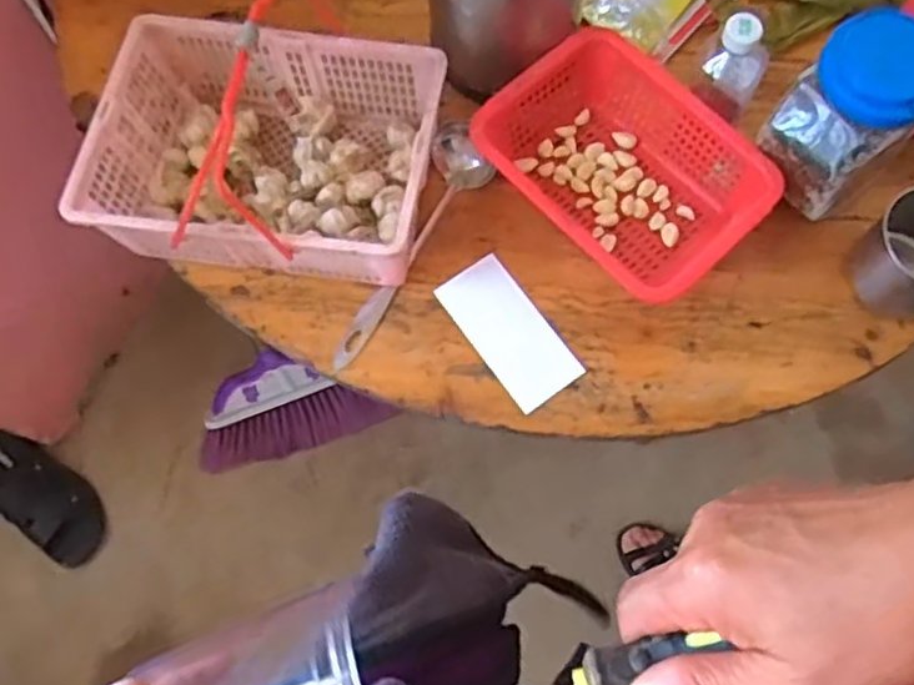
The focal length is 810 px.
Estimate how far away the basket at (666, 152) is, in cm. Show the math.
Endpoints: (528, 68), (728, 252)
True size ≈ 26.0 cm
Size in pixels = √((728 - 528)² + (252 - 68)²) = 272 px
Distance from the camera = focal length × true size / size in pixels = 810 × 26.0 / 272 = 77.4 cm
